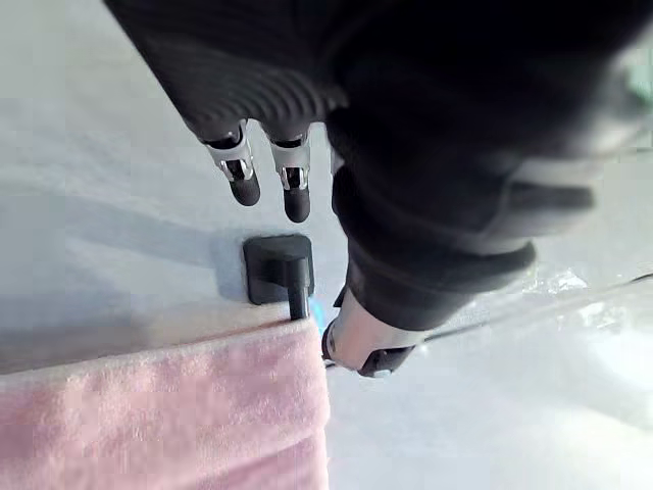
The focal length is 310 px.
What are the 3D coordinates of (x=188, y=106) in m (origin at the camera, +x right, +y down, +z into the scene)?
(-0.038, -0.038, 0.080)

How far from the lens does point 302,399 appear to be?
0.693 feet

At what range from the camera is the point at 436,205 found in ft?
0.191

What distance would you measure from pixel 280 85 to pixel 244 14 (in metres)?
0.017

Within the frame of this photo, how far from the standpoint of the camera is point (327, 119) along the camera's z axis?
0.229ft

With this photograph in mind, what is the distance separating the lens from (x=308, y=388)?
213 mm

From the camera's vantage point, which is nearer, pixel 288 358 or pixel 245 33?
pixel 245 33

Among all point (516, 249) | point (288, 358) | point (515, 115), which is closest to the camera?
point (515, 115)

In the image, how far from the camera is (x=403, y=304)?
0.263ft

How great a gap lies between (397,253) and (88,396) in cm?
18.4

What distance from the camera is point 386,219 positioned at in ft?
0.219

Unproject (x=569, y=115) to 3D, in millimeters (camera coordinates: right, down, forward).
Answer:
(35, -21, 47)

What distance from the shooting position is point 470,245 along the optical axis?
0.065m

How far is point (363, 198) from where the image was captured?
0.219ft

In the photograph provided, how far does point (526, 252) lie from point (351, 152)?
0.046 metres

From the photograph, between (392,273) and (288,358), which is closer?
(392,273)

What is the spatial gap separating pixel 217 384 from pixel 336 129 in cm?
18.2

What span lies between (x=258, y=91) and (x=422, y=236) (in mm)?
51

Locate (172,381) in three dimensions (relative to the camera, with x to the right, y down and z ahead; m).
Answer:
(-0.096, 0.075, 0.182)

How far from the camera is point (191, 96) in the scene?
7.5 centimetres

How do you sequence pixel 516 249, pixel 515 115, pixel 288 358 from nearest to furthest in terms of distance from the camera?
pixel 515 115 → pixel 516 249 → pixel 288 358

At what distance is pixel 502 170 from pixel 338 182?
0.035 metres

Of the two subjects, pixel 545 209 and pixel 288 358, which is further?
pixel 288 358
